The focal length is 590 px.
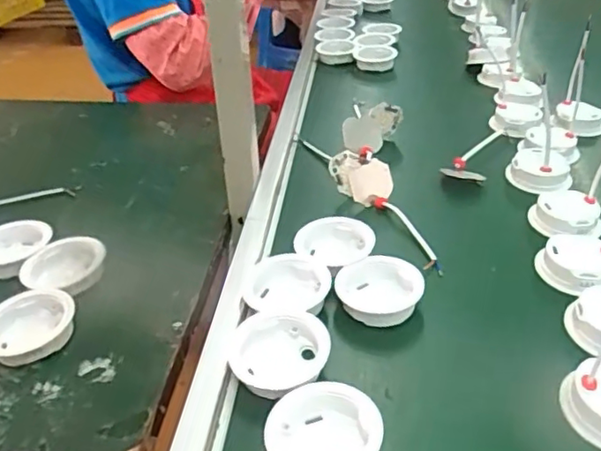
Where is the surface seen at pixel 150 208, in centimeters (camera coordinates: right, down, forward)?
(-17.1, -2.0, 69.3)

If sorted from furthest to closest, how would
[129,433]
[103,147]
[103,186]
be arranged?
[103,147]
[103,186]
[129,433]

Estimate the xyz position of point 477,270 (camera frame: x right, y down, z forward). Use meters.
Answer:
(0.180, 0.046, 0.589)

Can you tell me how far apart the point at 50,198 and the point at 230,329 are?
364 millimetres

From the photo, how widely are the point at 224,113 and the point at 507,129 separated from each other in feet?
1.247

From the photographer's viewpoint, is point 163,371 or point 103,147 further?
point 103,147

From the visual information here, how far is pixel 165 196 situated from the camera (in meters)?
0.710

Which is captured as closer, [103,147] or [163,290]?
[163,290]

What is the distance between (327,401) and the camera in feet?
1.370

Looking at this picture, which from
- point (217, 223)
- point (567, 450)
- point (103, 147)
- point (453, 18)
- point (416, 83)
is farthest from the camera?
point (453, 18)

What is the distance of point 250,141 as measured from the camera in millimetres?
616

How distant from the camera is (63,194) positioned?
0.717 metres

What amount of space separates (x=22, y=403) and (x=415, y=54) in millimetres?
784

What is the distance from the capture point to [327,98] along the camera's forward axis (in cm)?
101.7

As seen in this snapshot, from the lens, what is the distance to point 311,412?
41.3 cm

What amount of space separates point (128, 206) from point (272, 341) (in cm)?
31.1

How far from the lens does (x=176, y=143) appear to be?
2.690 feet

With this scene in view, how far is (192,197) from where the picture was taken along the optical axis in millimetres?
700

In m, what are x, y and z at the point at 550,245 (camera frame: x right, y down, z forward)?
(0.231, 0.019, 0.530)

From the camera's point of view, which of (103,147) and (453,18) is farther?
(453,18)

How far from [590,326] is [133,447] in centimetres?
35.2

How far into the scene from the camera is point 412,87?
0.964 metres

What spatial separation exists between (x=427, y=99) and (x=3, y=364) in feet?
2.350
